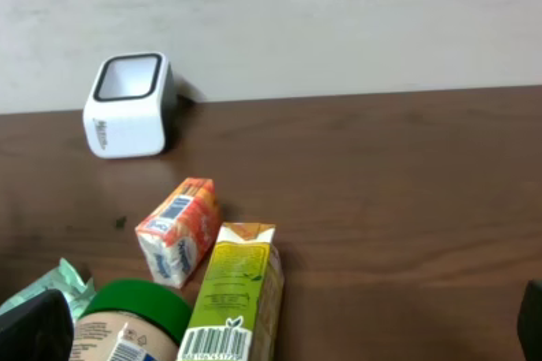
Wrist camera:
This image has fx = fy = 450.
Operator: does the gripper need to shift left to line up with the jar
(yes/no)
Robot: Yes
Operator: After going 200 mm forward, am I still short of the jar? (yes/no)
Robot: No
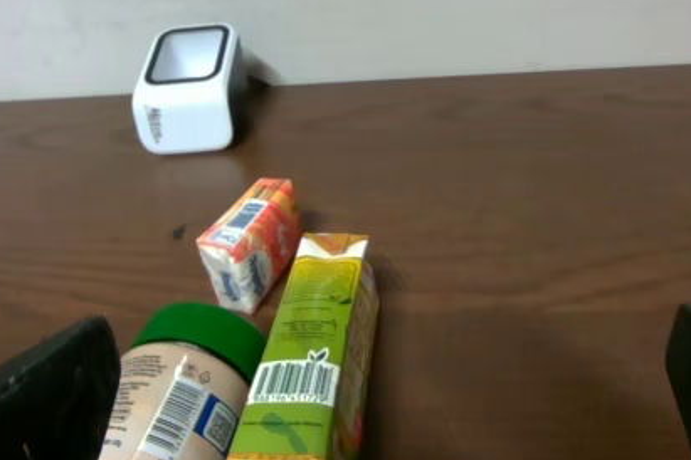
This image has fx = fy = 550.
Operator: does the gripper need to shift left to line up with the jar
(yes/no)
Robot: Yes
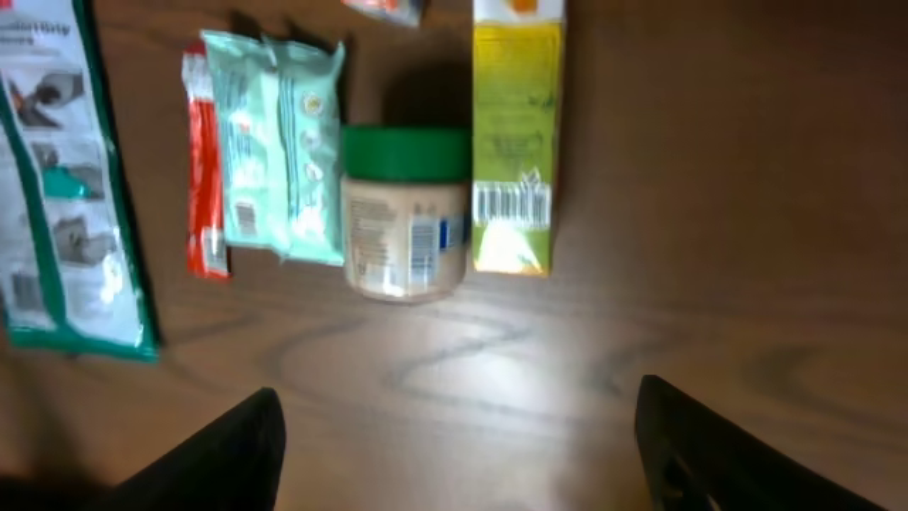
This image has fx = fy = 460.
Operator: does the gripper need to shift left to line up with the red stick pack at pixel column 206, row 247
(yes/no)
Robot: Yes
